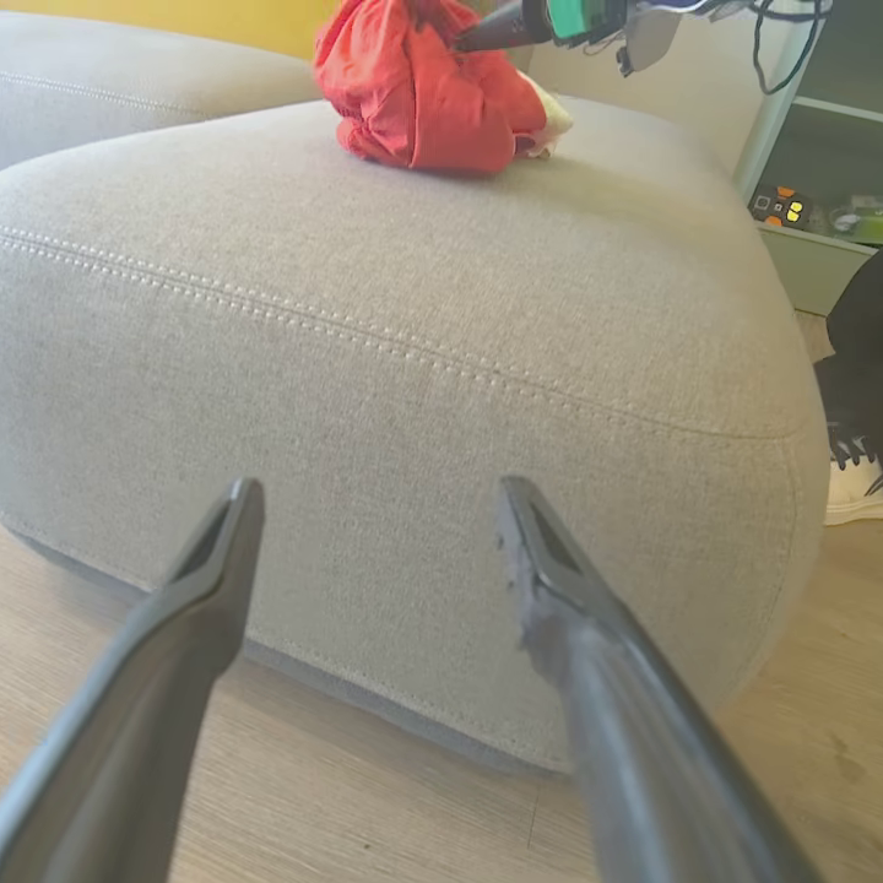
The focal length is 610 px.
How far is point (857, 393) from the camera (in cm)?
78.6
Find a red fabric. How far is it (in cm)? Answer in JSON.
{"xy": [435, 102], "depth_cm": 35.9}
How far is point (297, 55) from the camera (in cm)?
110.8
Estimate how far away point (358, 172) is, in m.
0.384
